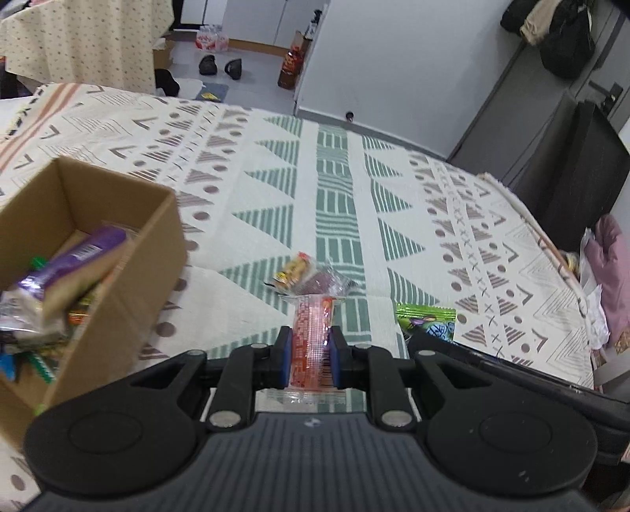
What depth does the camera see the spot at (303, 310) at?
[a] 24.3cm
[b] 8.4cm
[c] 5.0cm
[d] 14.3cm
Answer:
d
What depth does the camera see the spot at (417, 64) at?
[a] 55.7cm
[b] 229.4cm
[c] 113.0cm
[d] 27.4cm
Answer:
c
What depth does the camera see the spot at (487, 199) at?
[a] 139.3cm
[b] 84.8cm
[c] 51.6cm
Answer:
c
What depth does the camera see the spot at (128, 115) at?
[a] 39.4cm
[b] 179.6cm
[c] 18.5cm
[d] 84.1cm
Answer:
a
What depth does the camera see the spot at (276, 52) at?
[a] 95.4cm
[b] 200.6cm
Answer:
b
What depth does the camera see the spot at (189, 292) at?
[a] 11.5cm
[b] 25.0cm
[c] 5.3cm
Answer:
b
